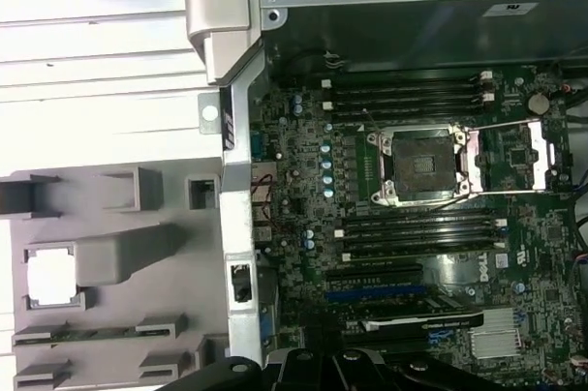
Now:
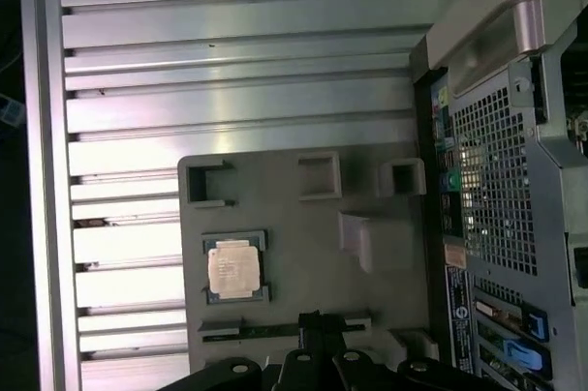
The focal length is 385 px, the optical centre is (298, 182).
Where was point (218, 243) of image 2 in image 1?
[38, 252]
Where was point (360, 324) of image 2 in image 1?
[166, 329]
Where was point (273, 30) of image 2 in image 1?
[102, 51]
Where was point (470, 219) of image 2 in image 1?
hidden
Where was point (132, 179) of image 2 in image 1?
out of view
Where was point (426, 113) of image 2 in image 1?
hidden
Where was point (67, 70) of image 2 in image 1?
out of view
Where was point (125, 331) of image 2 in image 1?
out of view
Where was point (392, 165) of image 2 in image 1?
[190, 179]
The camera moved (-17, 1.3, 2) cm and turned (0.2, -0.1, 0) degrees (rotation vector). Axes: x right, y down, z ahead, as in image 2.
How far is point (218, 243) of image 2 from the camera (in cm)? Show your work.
Same point in image 1: (38, 252)
Lens distortion: small
Corrected for the turn = (38, 252) rotated by (-0.2, 0.1, 0) degrees = (39, 253)
Parallax in x = 39 - 218 = -179 px
Pixels from centre = 39 - 298 = -259 px
Depth = (focal length * move right - pixels from centre * move ahead) / parallax = (385 * (-17) - (-259) * 2) / (-179) = (-6545 - (-518)) / (-179) = -6027 / (-179) = 33.7 cm
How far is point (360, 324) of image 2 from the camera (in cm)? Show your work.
Same point in image 1: (166, 329)
Lens distortion: small
Corrected for the turn = (166, 329) rotated by (-0.2, 0.1, 0) degrees = (167, 330)
Parallax in x = 167 - 360 = -193 px
Pixels from centre = 167 - 298 = -131 px
Depth = (focal length * move right - pixels from centre * move ahead) / parallax = (385 * (-17) - (-131) * 2) / (-193) = (-6545 - (-262)) / (-193) = -6283 / (-193) = 32.6 cm
